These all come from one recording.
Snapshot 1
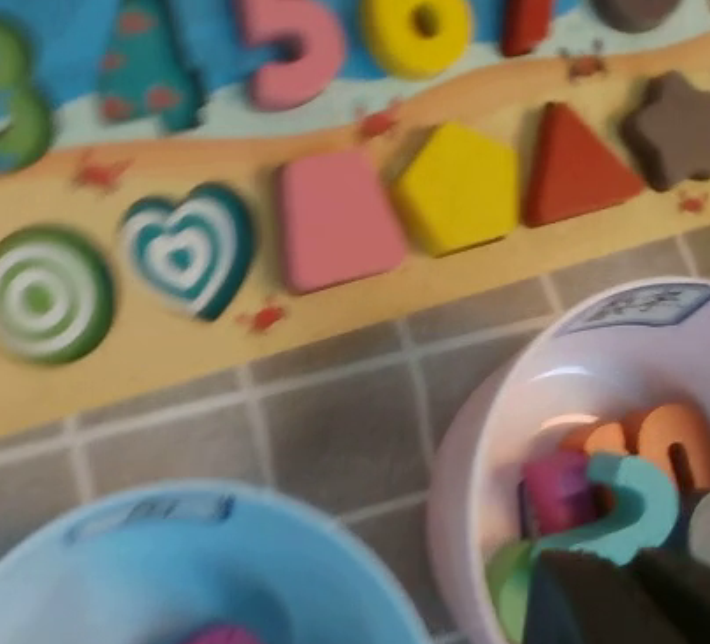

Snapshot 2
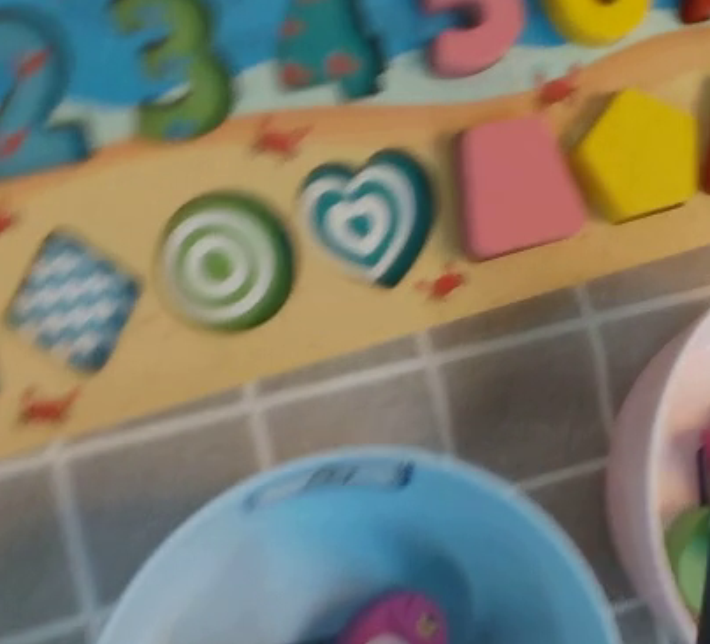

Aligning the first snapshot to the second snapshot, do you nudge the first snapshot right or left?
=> Right
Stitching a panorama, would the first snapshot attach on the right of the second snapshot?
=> Yes
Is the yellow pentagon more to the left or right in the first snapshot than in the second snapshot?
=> Left
